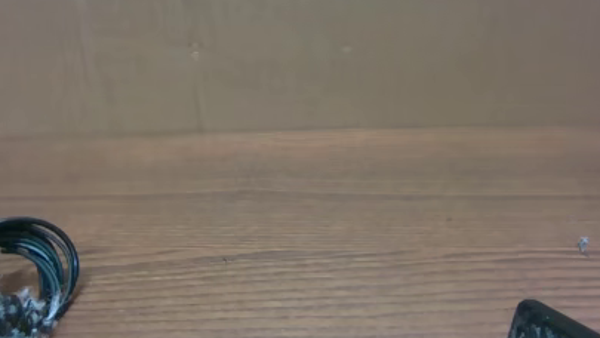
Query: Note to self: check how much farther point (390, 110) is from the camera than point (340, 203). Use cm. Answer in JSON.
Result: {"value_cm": 14.4}
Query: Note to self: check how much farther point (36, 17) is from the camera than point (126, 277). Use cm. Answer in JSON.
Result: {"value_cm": 19.8}
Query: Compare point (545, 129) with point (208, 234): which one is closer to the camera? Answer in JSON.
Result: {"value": "point (208, 234)"}
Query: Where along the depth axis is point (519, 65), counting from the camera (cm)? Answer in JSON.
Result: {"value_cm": 58.5}
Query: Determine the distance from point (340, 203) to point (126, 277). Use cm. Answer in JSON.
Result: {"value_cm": 20.7}
